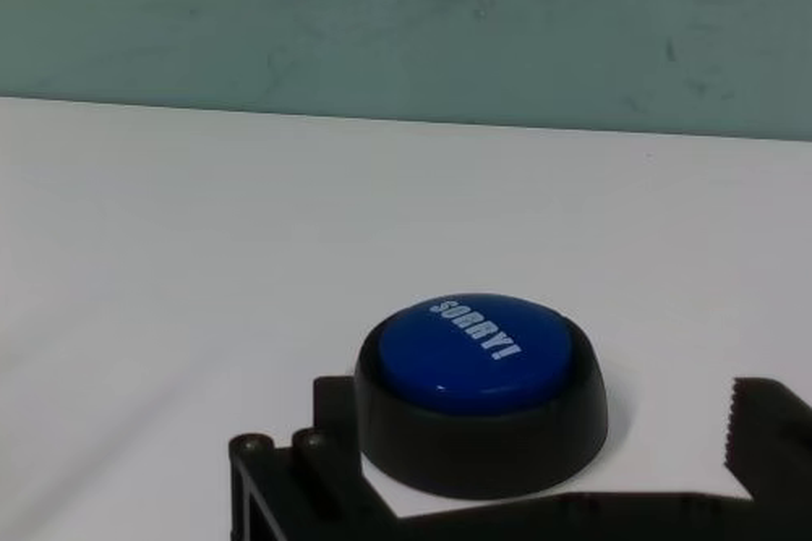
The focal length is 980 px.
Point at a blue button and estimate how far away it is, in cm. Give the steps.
Position in the image: (461, 355)
Opposite edges: (380, 354), (571, 354)
Apparent span = 571 - 380 = 191 px
True span ≈ 6.1 cm
Depth = focal length × true span / apparent span = 980 × 6.1 / 191 = 31.3 cm
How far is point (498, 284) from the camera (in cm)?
44.7
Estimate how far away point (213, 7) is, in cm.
68.5
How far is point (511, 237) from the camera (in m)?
0.49
